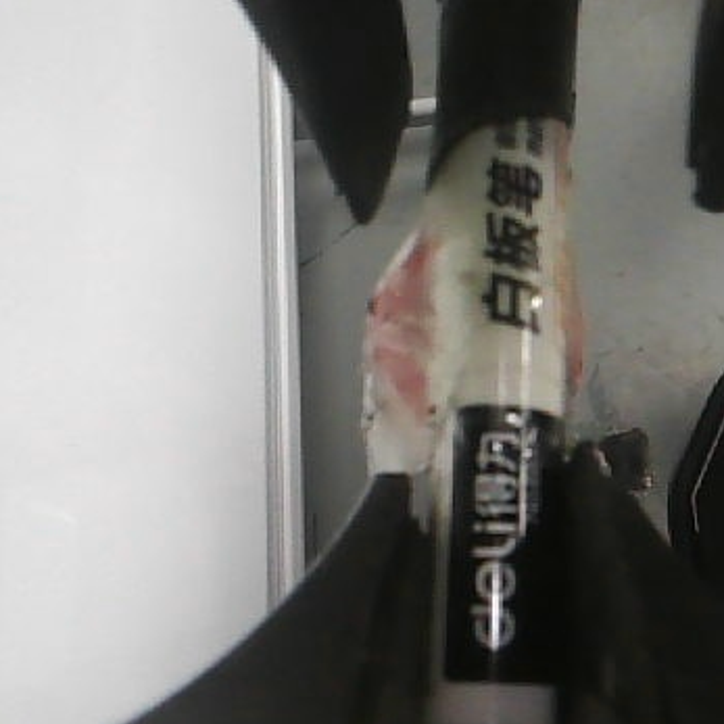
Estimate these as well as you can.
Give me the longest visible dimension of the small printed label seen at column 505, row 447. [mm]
28 millimeters

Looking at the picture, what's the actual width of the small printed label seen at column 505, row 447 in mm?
11 millimeters

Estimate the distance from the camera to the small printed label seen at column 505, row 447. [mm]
112 millimeters

